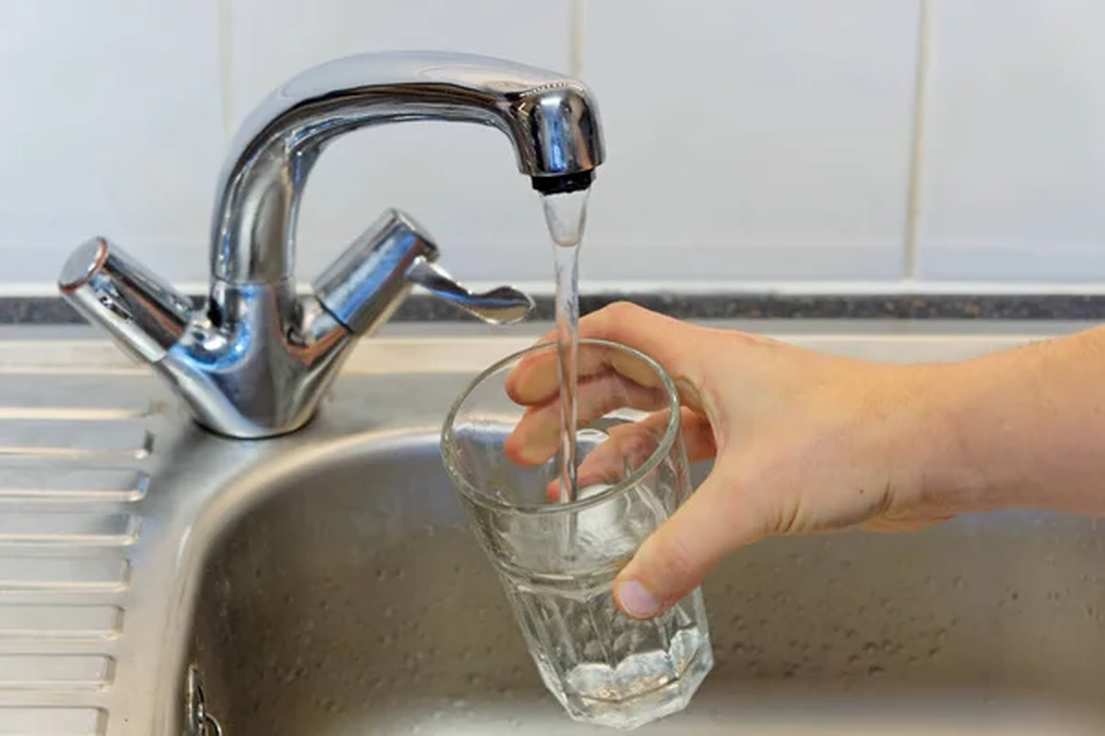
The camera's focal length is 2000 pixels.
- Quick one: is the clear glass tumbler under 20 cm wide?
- yes
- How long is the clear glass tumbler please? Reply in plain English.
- Tip to tip, the clear glass tumbler measures about 14.2 cm.
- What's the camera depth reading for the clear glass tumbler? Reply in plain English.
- Looking through the camera, the clear glass tumbler is about 67.3 cm away.
